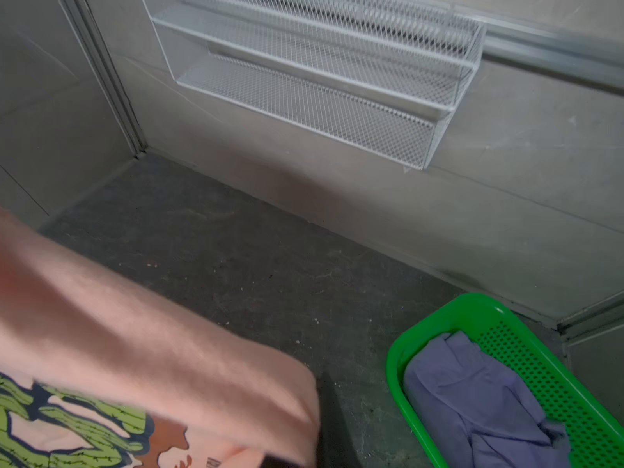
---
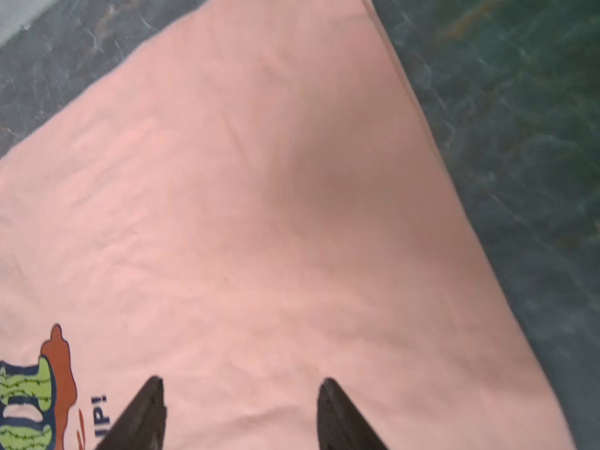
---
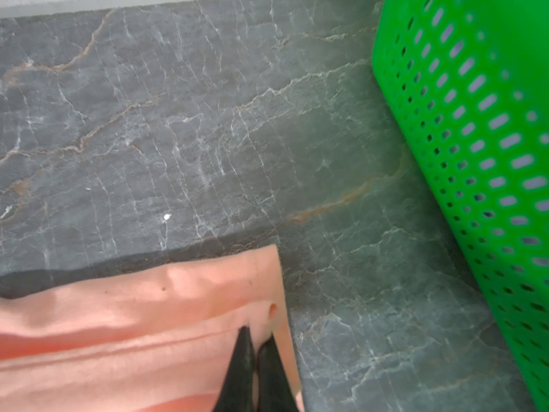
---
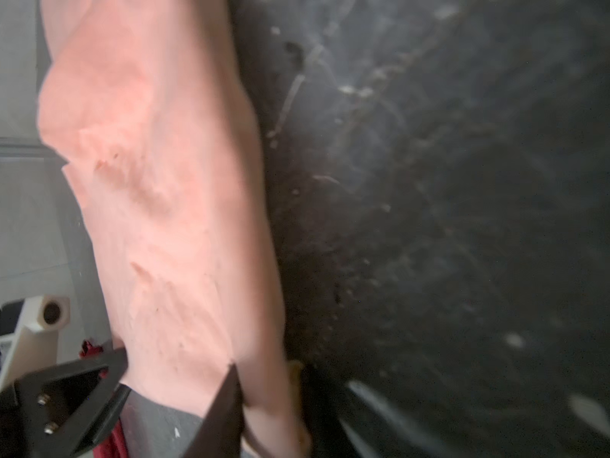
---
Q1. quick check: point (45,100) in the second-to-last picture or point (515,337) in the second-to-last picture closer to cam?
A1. Point (515,337) in the second-to-last picture

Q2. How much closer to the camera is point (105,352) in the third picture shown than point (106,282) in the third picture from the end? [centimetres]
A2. 7 cm

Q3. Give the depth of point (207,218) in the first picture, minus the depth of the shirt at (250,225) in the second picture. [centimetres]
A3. 47 cm

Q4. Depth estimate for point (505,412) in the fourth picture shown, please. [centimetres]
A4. About 6 cm

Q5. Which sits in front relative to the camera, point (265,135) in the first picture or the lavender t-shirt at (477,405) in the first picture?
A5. The lavender t-shirt at (477,405) in the first picture

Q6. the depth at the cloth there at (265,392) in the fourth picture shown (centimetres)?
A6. About 7 cm

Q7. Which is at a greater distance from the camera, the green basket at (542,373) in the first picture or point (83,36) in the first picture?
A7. Point (83,36) in the first picture

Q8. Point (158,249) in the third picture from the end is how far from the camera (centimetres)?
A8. About 19 cm

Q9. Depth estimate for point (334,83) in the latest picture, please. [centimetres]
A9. About 7 cm

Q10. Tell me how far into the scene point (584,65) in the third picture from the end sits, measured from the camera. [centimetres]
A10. About 14 cm

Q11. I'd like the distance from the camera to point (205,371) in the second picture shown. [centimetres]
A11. About 17 cm

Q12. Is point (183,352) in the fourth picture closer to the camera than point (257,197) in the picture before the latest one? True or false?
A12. True

